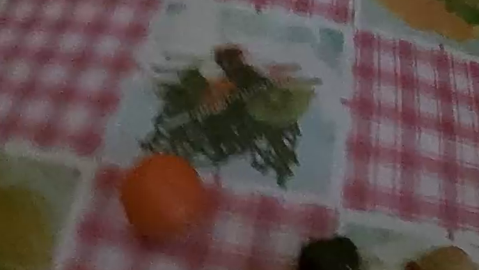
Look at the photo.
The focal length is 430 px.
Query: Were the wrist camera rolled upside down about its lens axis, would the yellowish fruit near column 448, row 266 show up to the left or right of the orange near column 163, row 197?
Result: left
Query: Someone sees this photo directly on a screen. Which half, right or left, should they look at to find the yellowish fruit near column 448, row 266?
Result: right
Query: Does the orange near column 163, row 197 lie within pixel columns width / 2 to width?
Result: no
